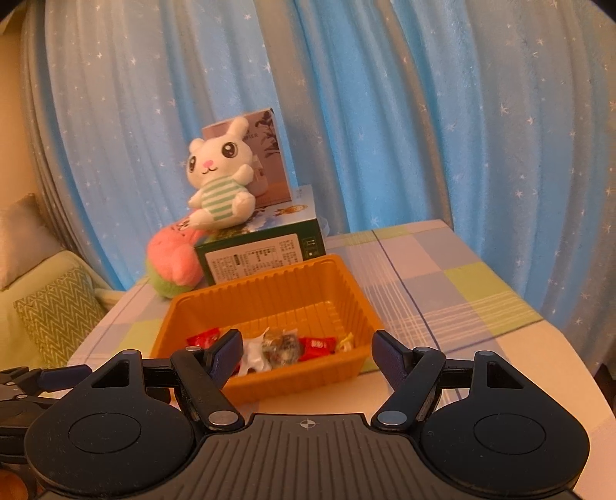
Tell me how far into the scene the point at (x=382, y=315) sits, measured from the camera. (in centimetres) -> 39.8
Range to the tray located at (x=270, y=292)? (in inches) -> 17.3
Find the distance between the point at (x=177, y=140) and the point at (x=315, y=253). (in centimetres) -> 62.4
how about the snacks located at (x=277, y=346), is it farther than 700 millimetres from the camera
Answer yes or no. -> no
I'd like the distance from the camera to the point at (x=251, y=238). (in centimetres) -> 43.8
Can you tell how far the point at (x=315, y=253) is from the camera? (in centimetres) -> 44.8
